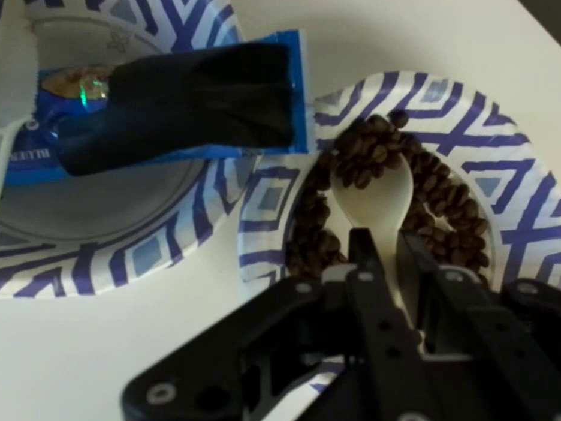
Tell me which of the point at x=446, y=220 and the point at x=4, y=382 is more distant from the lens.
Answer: The point at x=446, y=220
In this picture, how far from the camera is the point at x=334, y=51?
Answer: 0.221 meters
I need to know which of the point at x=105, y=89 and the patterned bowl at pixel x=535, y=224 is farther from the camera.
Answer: The patterned bowl at pixel x=535, y=224
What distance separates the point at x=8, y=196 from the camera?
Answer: 0.179 meters
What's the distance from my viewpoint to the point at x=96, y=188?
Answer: 0.186 meters
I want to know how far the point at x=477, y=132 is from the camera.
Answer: 0.196 meters
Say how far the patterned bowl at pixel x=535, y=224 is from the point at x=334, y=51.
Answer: 0.126 meters
